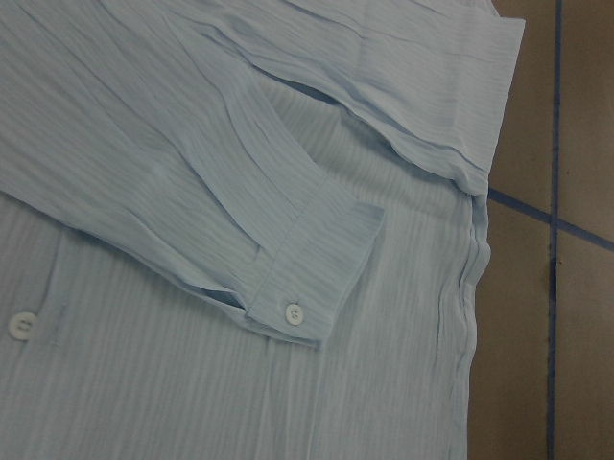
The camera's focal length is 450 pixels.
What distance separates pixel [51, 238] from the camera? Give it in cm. 21.0 cm
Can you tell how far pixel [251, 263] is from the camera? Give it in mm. 255 mm
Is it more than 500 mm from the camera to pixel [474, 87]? Nope
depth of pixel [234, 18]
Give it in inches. 10.7 in
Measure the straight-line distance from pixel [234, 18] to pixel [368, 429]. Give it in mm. 270 mm
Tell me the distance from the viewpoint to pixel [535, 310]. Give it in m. 0.389 m
